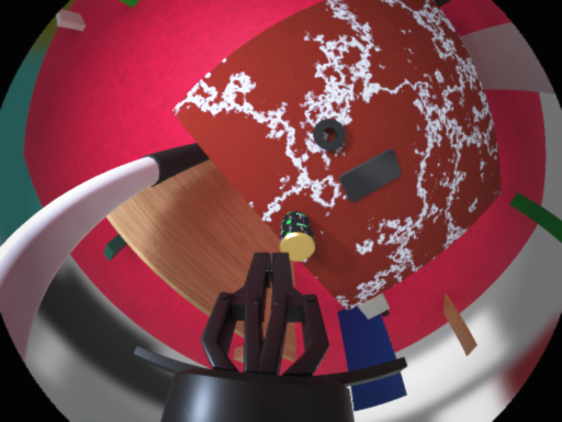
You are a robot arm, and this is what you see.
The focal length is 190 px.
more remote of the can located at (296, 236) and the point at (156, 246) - The point at (156, 246)
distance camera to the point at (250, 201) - 45.4 centimeters
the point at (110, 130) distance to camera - 105.5 centimeters
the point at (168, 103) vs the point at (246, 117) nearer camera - The point at (246, 117)
